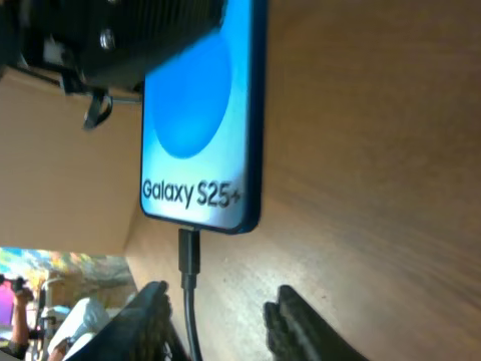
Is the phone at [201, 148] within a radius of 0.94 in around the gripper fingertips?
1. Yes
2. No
2
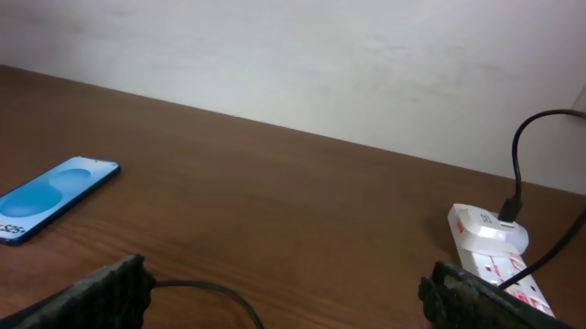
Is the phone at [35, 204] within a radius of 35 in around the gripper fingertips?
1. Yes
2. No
1
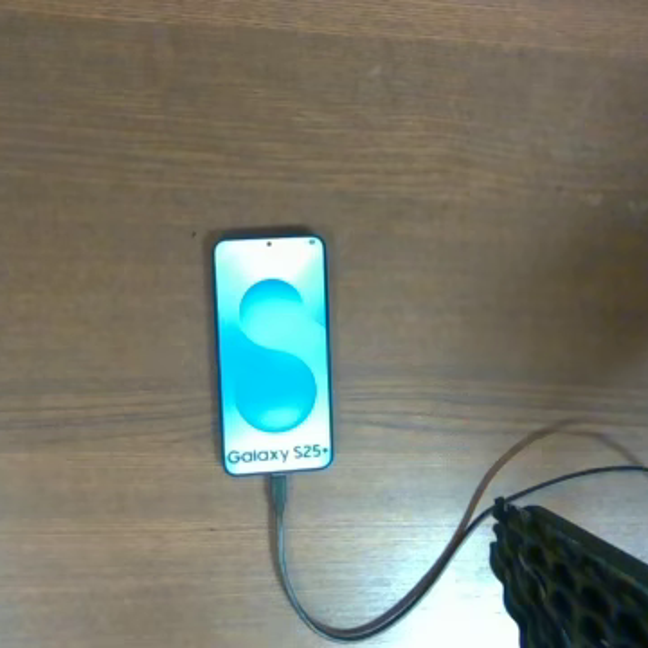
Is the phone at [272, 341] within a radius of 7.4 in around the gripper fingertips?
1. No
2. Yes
1
